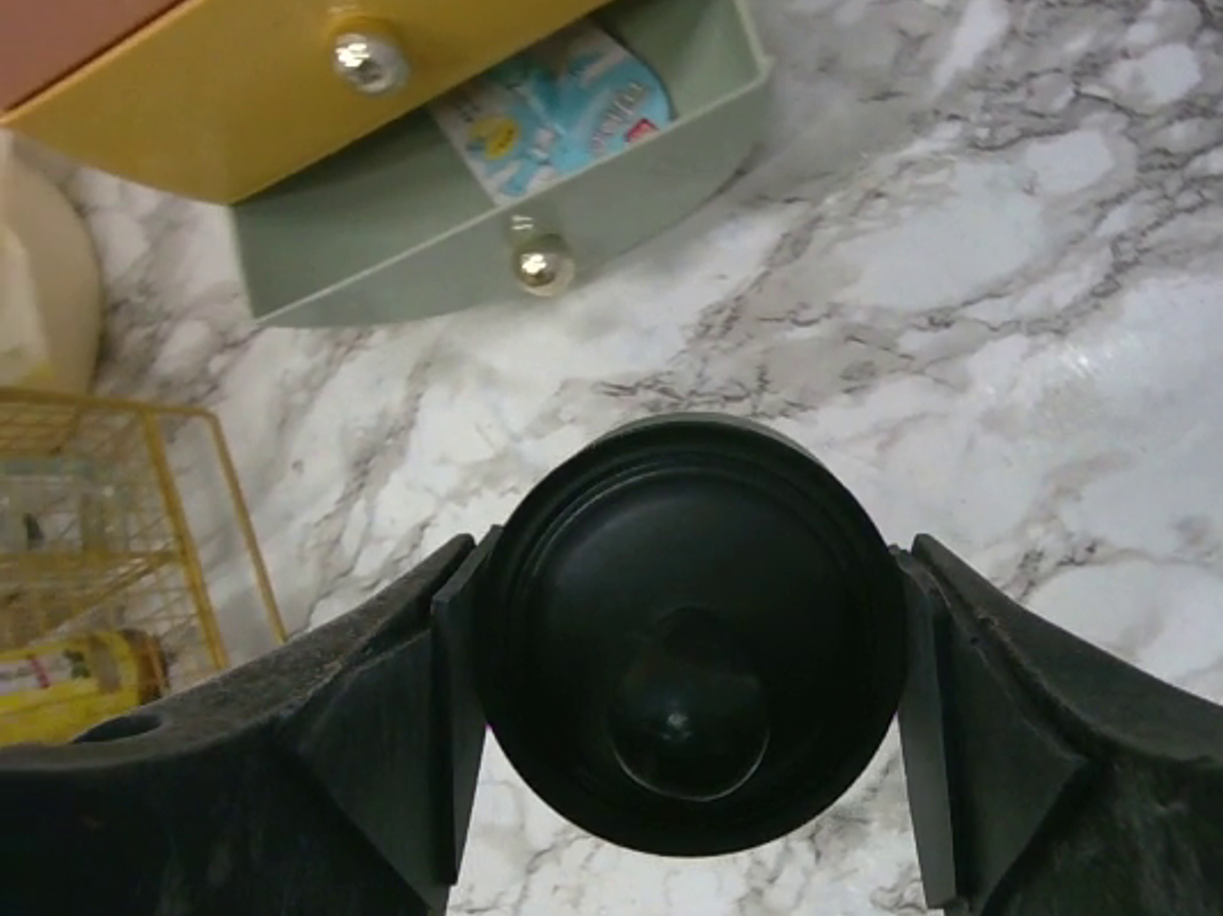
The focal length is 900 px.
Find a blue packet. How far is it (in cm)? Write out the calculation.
Position in the image: (550, 111)
Endpoints: (465, 160), (646, 62)
Size in pixels = √((646 − 465)² + (160 − 62)²) = 206 px
Physical size ≈ 8.4 cm
Depth = focal length × physical size / size in pixels = 900 × 8.4 / 206 = 36.7 cm
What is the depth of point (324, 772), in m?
0.08
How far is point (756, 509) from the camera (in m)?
0.13
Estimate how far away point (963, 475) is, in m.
0.34
